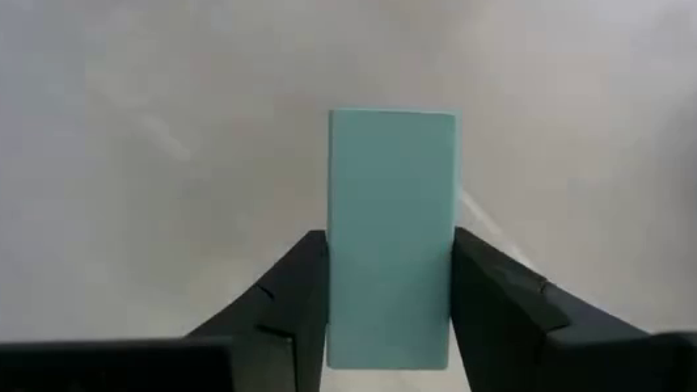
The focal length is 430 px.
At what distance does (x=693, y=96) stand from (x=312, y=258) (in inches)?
6.84

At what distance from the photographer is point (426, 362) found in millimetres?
96

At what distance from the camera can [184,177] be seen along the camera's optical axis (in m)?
0.152

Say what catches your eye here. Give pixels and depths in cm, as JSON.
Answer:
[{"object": "teal block", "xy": [392, 236], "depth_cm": 9.3}]

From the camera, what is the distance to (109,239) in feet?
0.503

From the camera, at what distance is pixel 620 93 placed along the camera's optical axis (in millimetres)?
162

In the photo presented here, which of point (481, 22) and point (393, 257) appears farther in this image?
point (481, 22)

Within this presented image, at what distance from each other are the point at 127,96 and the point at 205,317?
0.277ft

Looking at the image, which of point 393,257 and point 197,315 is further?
point 197,315

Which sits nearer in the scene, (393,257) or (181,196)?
(393,257)

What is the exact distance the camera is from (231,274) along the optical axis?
6.26 inches

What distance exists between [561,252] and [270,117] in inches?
4.95

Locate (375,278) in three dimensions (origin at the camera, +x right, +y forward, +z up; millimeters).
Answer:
(6, 94, -18)

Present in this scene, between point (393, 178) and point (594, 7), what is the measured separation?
0.411 feet

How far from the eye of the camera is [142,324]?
0.159 m

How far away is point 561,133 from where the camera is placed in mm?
163

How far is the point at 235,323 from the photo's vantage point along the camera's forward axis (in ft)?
0.205

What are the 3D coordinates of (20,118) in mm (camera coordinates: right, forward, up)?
(-112, 145, 26)
